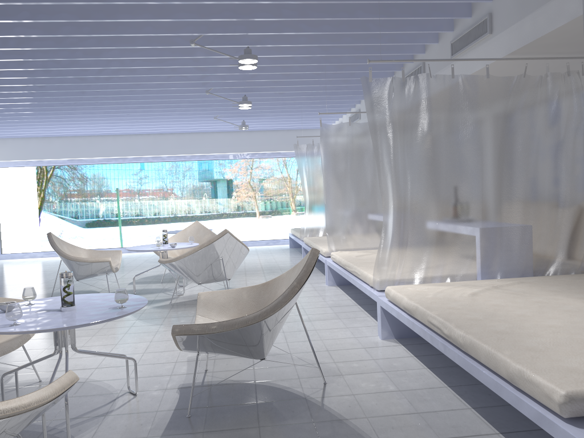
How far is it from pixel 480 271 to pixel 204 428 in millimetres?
2307

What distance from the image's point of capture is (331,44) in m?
4.77

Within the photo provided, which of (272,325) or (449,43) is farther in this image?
(449,43)

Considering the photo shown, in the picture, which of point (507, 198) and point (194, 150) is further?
point (194, 150)

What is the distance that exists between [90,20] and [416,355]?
11.2 ft

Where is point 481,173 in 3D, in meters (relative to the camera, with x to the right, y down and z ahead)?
(1.36, -0.33, 3.63)

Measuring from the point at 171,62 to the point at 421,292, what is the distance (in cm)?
363

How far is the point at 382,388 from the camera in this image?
2.70 meters

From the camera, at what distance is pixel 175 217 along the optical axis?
40.4 ft

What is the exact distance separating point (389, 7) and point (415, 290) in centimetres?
233

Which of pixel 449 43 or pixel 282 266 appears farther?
pixel 282 266

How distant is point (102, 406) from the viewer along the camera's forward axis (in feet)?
8.58

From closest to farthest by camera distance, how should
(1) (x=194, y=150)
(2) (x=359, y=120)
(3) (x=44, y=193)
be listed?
(2) (x=359, y=120) < (1) (x=194, y=150) < (3) (x=44, y=193)

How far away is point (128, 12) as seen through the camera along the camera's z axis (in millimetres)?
3892

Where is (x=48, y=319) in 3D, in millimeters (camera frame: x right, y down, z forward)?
(-1103, 457, 2294)

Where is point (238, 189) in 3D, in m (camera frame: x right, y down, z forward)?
(-1.32, -0.74, 12.43)

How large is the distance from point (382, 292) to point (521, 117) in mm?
1632

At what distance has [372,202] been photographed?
5861mm

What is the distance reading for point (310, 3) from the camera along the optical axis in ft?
13.2

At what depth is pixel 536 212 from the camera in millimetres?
3703

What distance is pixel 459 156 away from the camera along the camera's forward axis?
12.0ft

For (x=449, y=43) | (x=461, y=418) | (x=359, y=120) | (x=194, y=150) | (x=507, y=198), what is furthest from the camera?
(x=194, y=150)

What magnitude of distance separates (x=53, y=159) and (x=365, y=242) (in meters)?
7.34
